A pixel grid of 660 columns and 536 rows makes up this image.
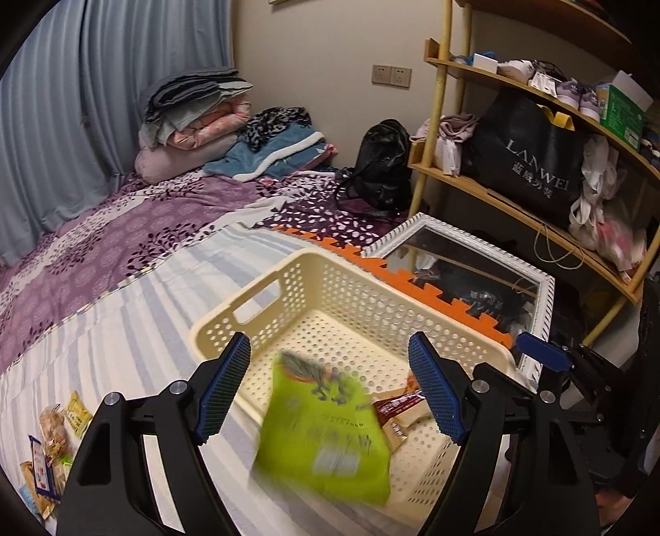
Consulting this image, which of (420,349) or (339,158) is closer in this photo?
(420,349)

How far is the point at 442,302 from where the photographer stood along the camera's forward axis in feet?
1.306

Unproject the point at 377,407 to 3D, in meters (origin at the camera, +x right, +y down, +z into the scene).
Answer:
(0.053, 0.145, 0.239)

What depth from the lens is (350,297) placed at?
1.042 feet

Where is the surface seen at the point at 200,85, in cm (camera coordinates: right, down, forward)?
(-58.9, -85.7, 83.6)

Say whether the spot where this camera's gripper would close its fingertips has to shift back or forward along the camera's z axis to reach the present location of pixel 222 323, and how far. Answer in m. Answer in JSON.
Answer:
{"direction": "forward", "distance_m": 0.120}

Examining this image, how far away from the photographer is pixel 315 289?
35.4 cm

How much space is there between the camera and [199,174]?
107.1 cm

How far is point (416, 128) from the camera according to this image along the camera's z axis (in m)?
0.830

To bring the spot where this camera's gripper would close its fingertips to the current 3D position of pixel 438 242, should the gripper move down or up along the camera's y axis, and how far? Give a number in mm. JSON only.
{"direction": "up", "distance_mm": 101}

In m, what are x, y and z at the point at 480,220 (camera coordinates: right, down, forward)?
(0.576, -0.189, 0.822)

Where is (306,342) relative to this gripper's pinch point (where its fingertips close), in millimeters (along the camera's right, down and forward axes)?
(-29, 63, 206)

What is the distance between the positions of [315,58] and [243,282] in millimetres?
1139

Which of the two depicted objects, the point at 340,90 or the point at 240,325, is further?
the point at 340,90

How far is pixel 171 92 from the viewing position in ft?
2.486

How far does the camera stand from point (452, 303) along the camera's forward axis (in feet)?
1.318

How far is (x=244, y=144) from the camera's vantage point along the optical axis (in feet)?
3.608

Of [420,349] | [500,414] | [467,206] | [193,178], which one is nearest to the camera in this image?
[500,414]

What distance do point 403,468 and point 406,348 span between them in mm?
150

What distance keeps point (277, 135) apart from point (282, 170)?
0.205 m

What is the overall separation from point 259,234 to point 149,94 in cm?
98.9

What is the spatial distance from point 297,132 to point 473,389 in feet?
4.127

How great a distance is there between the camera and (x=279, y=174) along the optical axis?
1.032m

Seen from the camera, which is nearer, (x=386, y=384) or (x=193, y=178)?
(x=386, y=384)

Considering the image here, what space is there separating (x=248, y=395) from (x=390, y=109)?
1.045 metres

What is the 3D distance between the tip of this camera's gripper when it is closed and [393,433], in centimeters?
17.9

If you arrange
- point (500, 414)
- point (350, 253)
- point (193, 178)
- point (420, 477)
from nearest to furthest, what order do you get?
point (500, 414) → point (420, 477) → point (350, 253) → point (193, 178)
